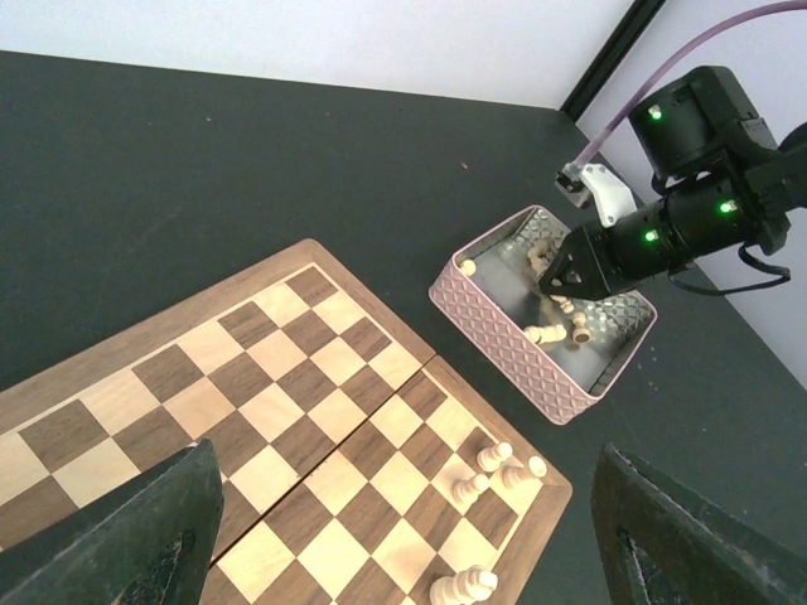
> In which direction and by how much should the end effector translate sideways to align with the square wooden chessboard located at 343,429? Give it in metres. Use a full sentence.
Measured sideways from the fingers, the position of the square wooden chessboard located at 343,429 is 0.044 metres left.
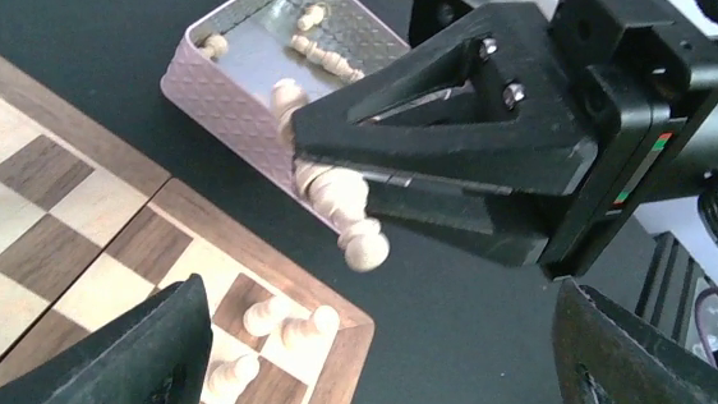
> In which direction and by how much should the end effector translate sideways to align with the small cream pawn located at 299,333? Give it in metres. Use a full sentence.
Measured sideways from the fingers, the position of the small cream pawn located at 299,333 is 0.043 metres left.
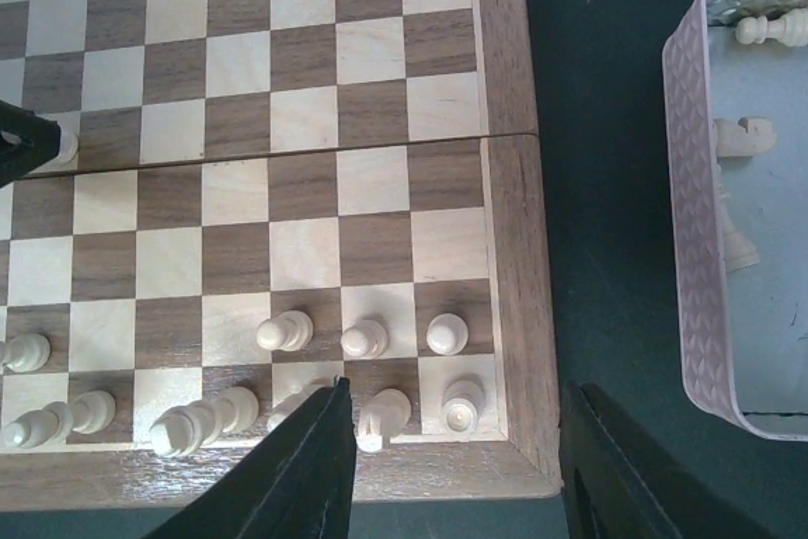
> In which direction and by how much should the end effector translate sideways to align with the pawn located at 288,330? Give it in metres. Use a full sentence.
Measured sideways from the fingers, the position of the pawn located at 288,330 is 0.062 metres left.
